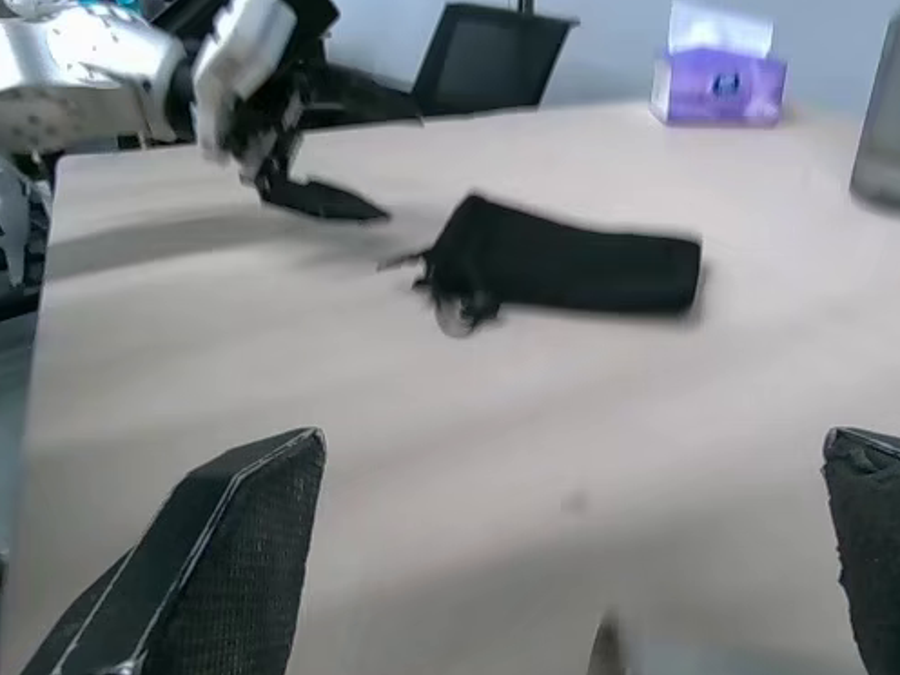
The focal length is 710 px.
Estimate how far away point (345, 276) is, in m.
0.406
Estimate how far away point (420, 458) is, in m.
0.267
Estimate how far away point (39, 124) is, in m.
0.375
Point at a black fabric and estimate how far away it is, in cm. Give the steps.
Position in the image: (496, 254)
Edge pixels: (424, 252), (689, 306)
Size in pixels = √((689 − 424)² + (306 − 252)²) = 270 px
Real size ≈ 14.6 cm
Depth = focal length × real size / size in pixels = 710 × 14.6 / 270 = 38.4 cm
